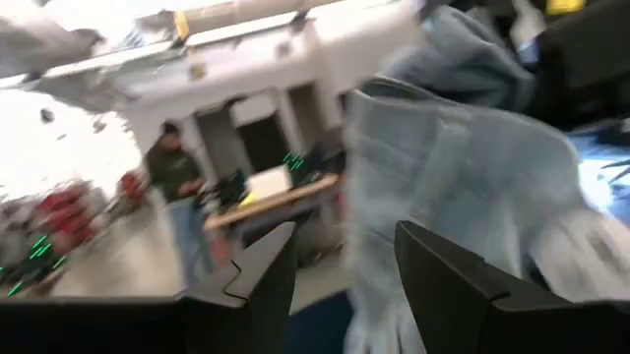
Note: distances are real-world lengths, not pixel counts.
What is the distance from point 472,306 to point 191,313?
0.163ft

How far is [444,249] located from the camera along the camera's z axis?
0.253 ft

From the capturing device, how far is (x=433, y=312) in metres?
0.075

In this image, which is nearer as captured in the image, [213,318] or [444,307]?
[213,318]

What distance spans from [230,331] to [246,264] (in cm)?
3.1

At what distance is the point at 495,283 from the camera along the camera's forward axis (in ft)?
0.199

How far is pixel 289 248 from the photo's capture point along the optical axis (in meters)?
0.080

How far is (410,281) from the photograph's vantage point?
89mm

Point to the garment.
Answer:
(463, 168)

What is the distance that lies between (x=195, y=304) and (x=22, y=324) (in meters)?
0.020

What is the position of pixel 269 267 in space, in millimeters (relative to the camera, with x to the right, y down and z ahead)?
(-10, 19, 69)

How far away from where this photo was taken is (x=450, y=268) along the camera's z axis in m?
0.067

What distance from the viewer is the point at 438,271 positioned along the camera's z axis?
0.072 meters

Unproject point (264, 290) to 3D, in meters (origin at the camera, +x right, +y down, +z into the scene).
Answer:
(-0.010, 0.021, 0.061)

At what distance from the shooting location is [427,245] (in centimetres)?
8.0

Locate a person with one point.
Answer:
[182, 192]

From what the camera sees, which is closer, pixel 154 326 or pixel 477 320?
pixel 154 326
